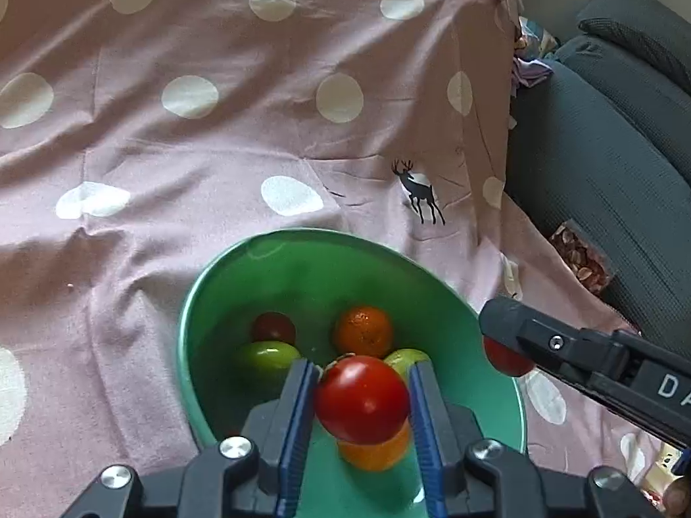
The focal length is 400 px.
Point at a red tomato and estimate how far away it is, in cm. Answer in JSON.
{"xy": [359, 398], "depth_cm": 11.4}
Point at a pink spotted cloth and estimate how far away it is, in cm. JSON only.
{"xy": [64, 125], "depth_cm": 28.5}
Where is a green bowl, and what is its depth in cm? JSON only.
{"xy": [301, 273], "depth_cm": 27.9}
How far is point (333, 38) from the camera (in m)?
0.50
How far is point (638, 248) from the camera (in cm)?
58.0
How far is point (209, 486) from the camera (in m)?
0.07
